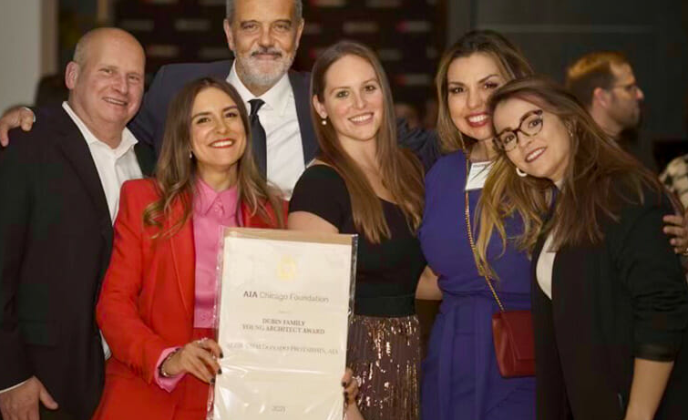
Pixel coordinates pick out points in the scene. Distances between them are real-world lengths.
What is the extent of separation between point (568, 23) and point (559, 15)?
2.9 inches

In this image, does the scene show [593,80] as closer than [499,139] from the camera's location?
No

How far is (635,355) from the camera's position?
2604mm

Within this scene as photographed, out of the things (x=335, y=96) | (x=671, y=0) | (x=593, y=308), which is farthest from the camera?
(x=671, y=0)

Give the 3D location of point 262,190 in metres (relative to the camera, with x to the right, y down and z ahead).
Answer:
(-0.24, -0.06, 3.11)

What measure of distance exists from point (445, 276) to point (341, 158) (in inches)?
18.1

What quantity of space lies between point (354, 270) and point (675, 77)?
5.08 metres

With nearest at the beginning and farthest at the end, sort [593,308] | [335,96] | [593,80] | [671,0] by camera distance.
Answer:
[593,308] → [335,96] → [593,80] → [671,0]

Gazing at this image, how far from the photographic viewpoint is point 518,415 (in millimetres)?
2981

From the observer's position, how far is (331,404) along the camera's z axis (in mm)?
2744

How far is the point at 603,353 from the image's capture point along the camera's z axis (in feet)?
8.71

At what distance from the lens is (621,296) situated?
263cm

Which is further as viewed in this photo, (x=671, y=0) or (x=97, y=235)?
(x=671, y=0)

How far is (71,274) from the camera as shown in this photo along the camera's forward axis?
120 inches

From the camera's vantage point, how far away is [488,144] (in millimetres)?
3213

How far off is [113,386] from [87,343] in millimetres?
165

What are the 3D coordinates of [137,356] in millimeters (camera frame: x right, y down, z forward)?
(-549, 389, 2833)

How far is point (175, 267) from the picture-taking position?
2926 mm

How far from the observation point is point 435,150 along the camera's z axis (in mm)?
3484

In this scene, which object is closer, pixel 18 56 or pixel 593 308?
pixel 593 308

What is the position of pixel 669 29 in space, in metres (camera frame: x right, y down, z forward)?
(2.19, -1.21, 7.26)

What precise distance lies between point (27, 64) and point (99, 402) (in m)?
5.23

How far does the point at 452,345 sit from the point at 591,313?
1.69ft
